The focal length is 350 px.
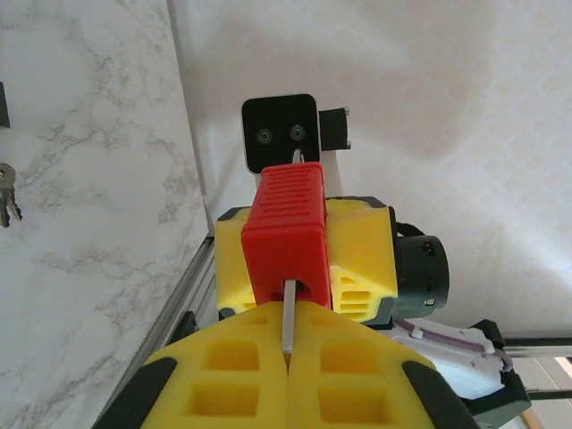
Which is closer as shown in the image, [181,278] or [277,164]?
[277,164]

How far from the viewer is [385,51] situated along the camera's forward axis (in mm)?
568

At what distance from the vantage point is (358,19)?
1.809 ft

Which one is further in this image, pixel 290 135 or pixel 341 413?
pixel 290 135

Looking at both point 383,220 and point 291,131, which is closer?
point 383,220

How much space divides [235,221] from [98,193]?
9.73 inches

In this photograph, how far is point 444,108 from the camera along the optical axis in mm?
599

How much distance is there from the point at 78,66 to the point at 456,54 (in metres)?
0.545

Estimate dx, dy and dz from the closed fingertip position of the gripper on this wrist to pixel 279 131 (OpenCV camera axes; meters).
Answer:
(-0.004, -0.074, 0.095)

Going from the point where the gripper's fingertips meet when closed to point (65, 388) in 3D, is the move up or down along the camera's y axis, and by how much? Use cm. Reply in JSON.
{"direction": "down", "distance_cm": 10.6}

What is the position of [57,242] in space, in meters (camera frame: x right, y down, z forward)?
(-0.176, 0.023, 0.269)

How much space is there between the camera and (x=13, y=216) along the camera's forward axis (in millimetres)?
231

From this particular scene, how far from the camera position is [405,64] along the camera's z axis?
1.884ft

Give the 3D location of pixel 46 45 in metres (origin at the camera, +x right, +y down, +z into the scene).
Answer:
(-0.185, -0.131, 0.269)

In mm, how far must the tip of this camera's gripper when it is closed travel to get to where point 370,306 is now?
51

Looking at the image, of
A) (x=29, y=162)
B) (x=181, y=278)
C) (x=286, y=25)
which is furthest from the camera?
(x=286, y=25)

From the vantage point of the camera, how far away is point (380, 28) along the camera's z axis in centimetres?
55.5

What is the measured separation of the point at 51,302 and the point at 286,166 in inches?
9.41

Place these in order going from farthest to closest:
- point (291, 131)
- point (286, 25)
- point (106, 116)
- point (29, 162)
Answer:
point (286, 25), point (106, 116), point (29, 162), point (291, 131)

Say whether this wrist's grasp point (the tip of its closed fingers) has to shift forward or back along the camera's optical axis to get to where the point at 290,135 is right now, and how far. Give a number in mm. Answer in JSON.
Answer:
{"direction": "forward", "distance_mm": 95}

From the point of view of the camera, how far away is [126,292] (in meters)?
0.362

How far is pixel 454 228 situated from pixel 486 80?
0.896 feet

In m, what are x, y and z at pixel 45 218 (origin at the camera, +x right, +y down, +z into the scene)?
(-0.179, 0.004, 0.258)

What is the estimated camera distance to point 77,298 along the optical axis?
0.287 m

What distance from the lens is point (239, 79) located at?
0.595m

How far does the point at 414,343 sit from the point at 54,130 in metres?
0.365

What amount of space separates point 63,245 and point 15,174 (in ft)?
0.224
